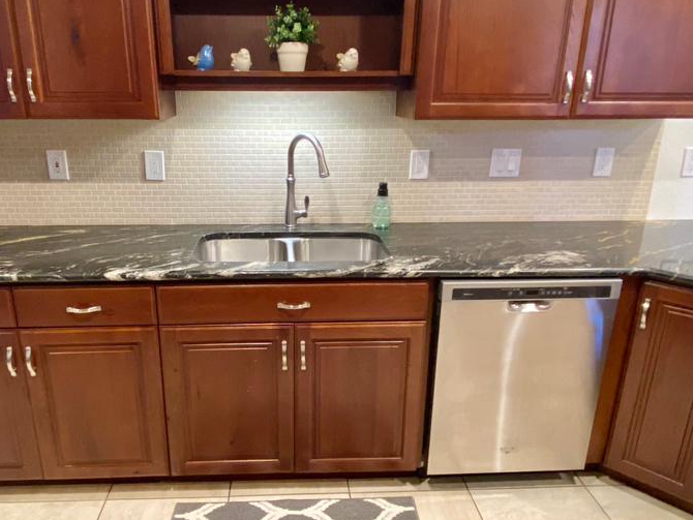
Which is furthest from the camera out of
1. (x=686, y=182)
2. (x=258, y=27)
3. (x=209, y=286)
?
(x=686, y=182)

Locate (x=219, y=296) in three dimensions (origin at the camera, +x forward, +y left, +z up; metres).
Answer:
(1.57, 0.41, -0.11)

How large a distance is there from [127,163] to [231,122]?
1.50 ft

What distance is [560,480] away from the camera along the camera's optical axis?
6.63 ft

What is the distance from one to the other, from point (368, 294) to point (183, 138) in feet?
3.25

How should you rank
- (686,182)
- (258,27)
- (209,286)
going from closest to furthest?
(209,286) < (258,27) < (686,182)

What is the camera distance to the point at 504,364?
1757 millimetres

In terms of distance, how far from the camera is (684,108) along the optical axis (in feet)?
6.03

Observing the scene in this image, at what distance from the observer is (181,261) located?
1603 millimetres

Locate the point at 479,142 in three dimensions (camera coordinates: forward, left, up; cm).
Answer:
(211, -54, 49)

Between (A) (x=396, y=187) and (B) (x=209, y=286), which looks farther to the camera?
(A) (x=396, y=187)

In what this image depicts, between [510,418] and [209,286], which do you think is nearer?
[209,286]

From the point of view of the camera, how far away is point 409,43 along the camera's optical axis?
169cm

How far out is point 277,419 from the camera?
5.74 feet

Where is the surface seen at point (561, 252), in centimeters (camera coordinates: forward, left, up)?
(181, -73, 3)

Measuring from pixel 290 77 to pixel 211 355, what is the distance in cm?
101

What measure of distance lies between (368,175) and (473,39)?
0.65 m

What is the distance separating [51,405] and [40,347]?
223mm

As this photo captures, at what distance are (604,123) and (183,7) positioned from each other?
1.72 meters

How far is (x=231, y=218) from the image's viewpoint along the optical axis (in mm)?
2069

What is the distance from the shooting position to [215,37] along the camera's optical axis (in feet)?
6.00

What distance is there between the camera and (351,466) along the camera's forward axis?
1855 millimetres

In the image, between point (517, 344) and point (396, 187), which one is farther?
point (396, 187)
